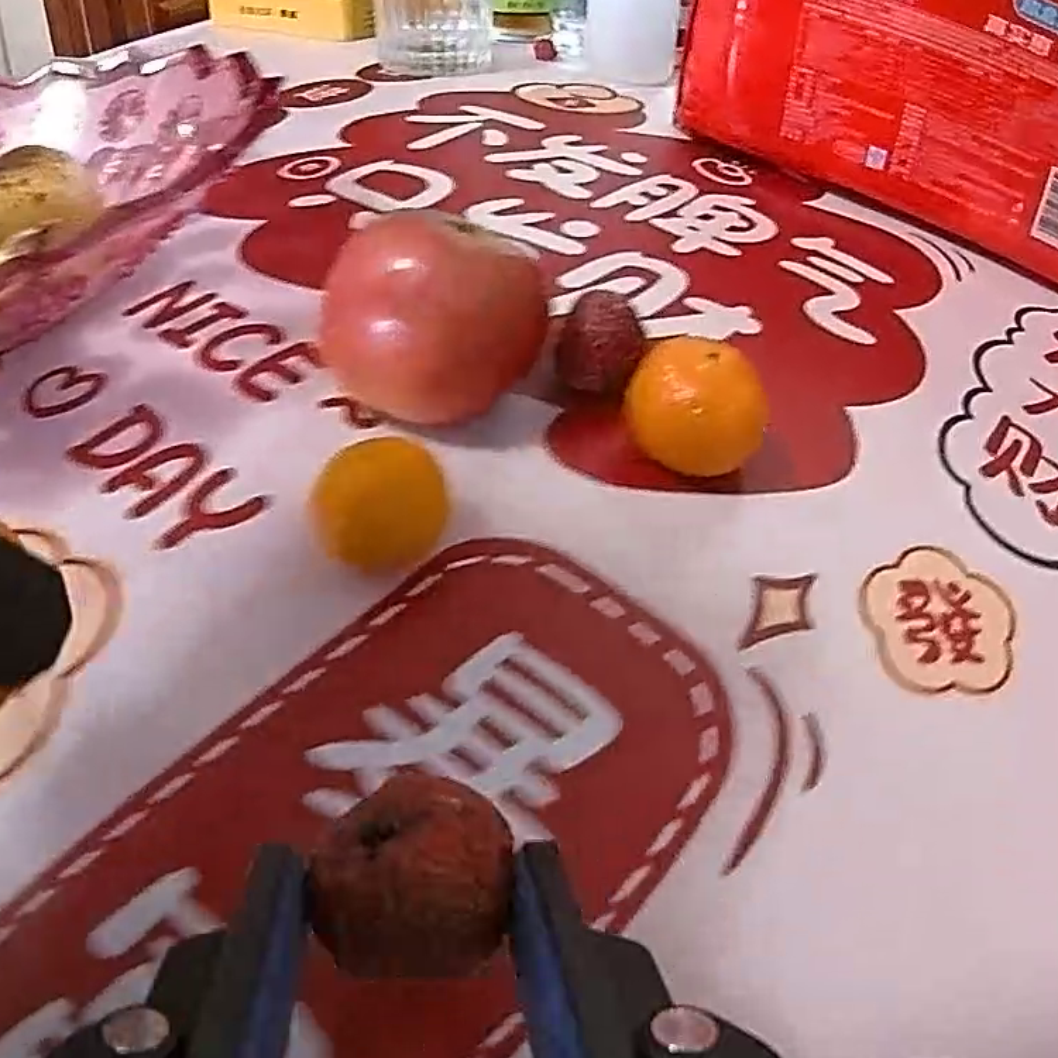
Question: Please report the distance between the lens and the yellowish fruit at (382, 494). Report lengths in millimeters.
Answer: Approximately 205 mm

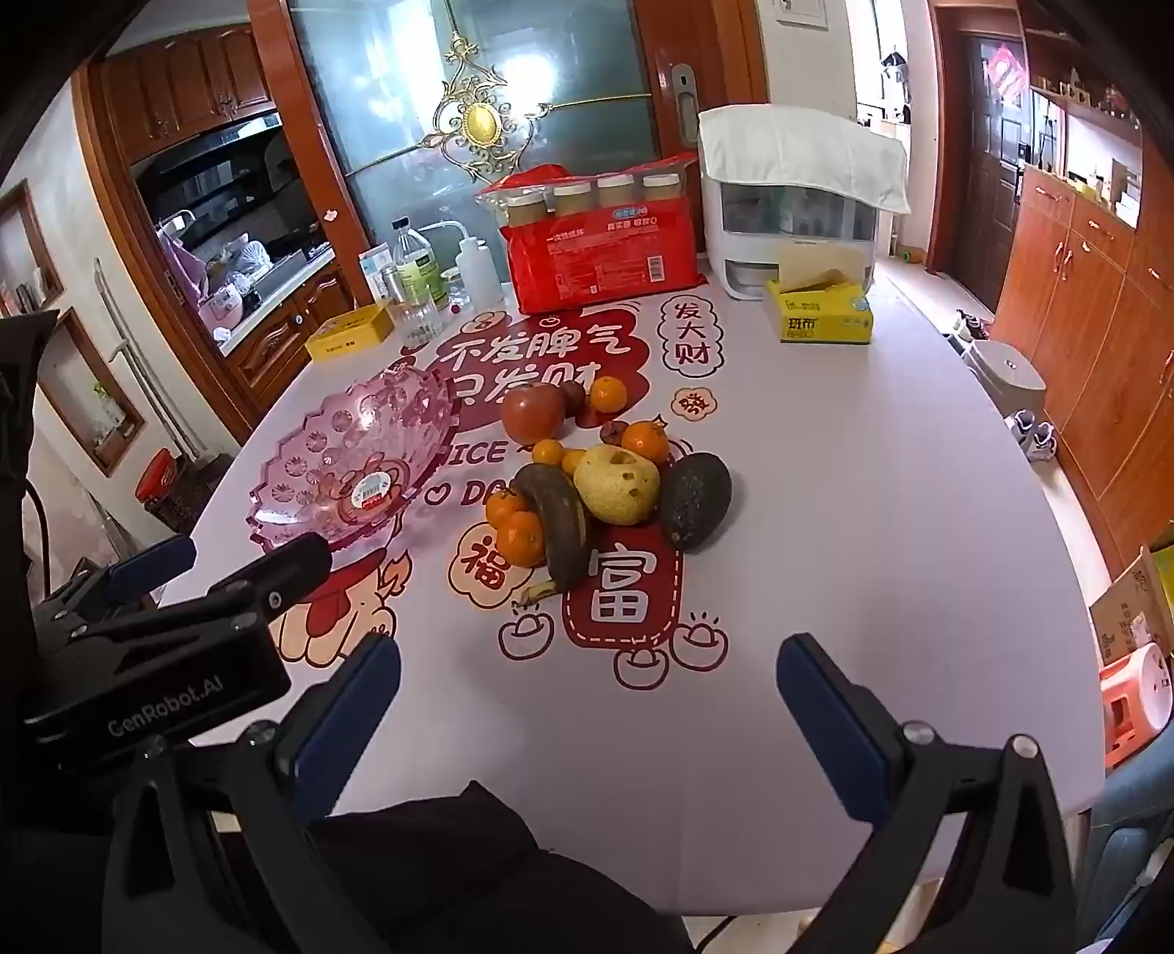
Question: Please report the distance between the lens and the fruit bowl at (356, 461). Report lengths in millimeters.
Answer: Approximately 505 mm

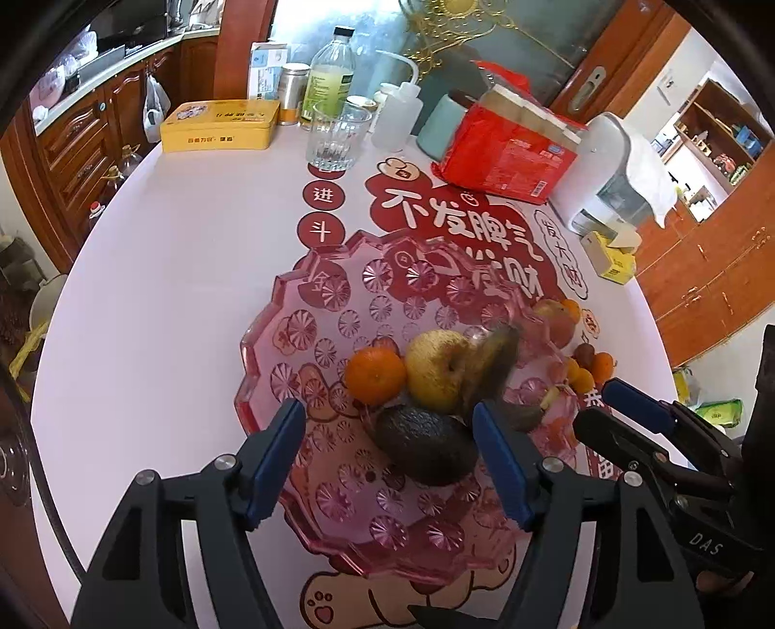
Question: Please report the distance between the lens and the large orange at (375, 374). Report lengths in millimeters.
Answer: Approximately 218 mm

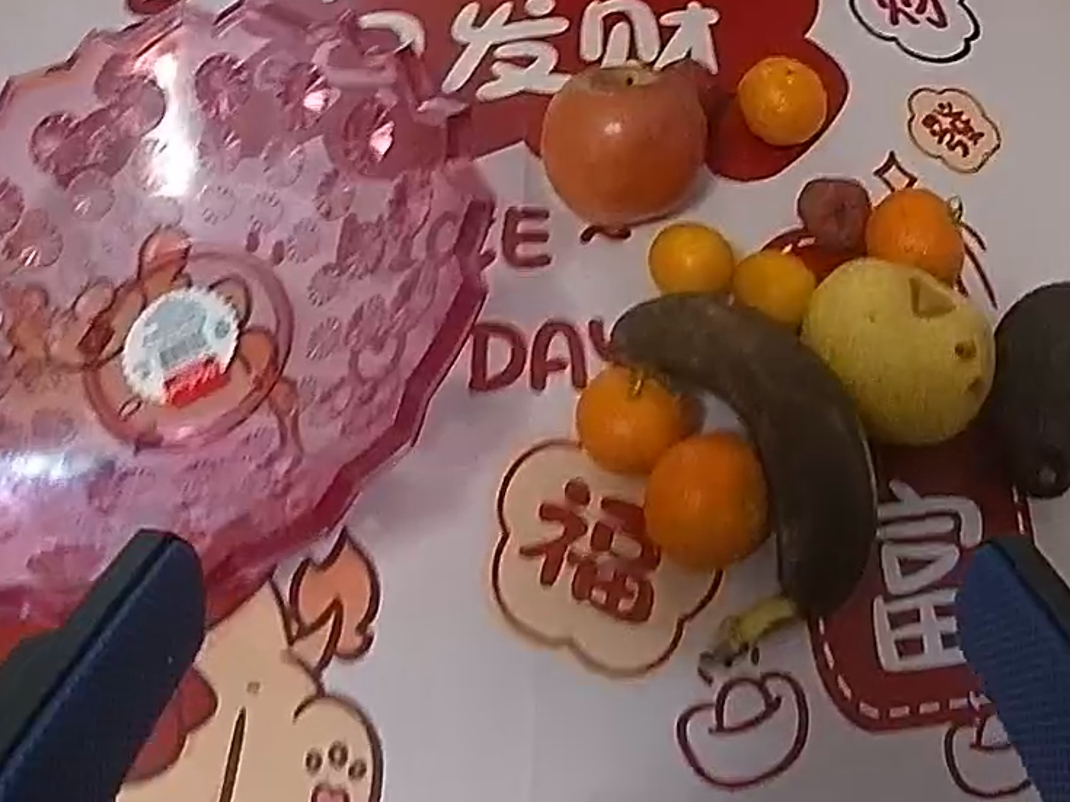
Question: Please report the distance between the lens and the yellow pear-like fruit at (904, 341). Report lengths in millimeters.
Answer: Approximately 285 mm

